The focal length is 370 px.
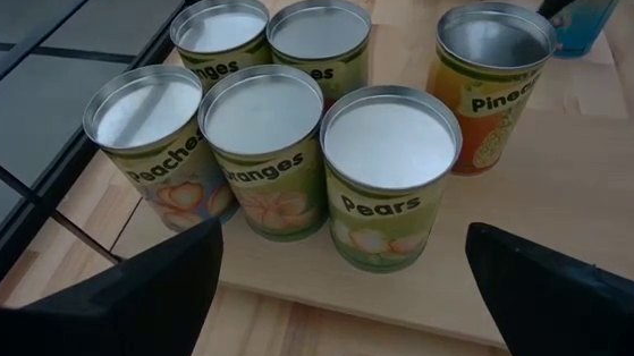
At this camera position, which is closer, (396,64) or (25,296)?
(25,296)

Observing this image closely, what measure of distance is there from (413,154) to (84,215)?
1.026 ft

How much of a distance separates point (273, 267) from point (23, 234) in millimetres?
239

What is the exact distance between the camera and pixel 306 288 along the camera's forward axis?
9.44 inches

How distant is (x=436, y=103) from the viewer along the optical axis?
0.633ft

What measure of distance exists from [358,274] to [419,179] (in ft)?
0.327

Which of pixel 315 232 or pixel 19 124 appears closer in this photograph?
pixel 315 232

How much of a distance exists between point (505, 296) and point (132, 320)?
0.271 feet

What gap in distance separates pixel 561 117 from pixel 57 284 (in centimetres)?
44.2

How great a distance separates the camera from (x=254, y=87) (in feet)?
0.704

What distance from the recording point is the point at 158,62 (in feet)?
1.552

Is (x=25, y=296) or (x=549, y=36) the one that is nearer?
(x=549, y=36)

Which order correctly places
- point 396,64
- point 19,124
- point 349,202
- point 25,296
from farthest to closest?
point 19,124
point 396,64
point 25,296
point 349,202

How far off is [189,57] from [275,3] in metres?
0.342

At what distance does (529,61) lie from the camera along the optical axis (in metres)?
0.213

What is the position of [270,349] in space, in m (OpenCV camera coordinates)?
(-0.032, 0.120, 0.255)

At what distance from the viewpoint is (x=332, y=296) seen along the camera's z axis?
235 millimetres

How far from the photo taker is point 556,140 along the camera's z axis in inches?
11.54

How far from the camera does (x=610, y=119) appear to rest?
0.982 ft

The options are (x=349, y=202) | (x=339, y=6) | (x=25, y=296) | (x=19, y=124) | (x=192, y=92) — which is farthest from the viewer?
(x=19, y=124)

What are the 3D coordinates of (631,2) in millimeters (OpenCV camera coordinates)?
(404, -226, 464)

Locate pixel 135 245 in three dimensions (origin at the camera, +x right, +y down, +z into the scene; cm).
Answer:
(-13.5, 5.0, 27.3)

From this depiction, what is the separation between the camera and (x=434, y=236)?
0.832 ft
